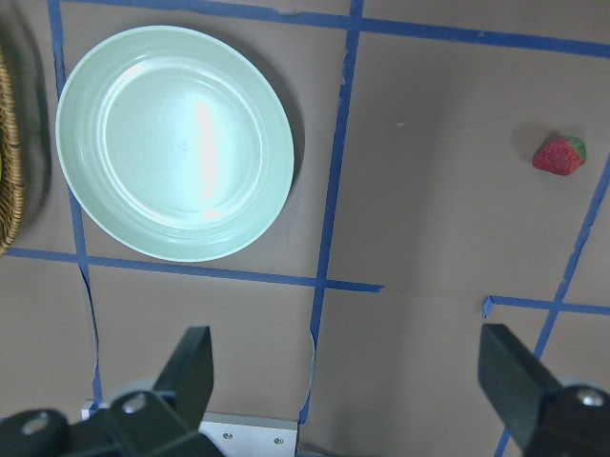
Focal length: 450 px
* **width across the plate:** 195 mm
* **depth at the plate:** 380 mm
